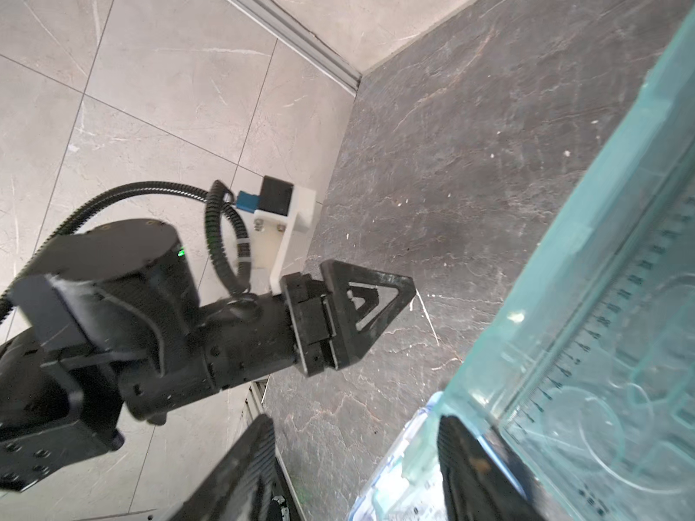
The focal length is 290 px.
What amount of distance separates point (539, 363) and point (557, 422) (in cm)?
3.7

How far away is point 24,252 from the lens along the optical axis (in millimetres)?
493

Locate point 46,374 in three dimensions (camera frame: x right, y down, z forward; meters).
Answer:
(-0.155, 0.055, 0.157)

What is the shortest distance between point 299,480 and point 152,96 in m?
0.653

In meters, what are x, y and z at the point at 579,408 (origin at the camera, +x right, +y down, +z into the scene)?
(0.157, 0.093, 0.190)

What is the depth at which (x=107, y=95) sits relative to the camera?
1.673ft

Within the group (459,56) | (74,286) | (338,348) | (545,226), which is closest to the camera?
(74,286)

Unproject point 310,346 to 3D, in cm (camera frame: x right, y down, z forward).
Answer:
(-2.4, 5.3, 19.3)

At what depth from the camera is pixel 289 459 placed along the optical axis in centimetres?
48.7

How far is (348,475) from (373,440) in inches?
2.48

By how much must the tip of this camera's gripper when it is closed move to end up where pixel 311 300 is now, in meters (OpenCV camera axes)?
(-0.029, -0.026, 0.102)

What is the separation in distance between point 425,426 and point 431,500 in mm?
52

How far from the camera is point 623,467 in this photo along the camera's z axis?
0.167m

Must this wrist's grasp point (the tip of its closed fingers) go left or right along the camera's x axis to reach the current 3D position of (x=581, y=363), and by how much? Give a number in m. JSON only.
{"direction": "right", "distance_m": 0.158}

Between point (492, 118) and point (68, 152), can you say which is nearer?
point (492, 118)

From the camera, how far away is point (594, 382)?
187 millimetres

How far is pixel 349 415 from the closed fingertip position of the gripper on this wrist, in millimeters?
326

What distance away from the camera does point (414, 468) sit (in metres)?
0.263

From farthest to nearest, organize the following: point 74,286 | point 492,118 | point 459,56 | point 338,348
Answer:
point 459,56 → point 492,118 → point 338,348 → point 74,286

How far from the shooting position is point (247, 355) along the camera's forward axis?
200mm

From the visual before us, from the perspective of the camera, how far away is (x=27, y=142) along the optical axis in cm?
48.0

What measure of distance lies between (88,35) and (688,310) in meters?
0.788

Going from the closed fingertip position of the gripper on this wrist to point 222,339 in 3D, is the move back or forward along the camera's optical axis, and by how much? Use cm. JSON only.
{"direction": "forward", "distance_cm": 10.4}

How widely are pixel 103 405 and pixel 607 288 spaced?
330mm

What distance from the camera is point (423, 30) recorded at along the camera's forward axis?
0.486 meters

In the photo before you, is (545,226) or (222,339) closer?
(222,339)

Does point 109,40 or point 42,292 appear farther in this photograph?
point 109,40
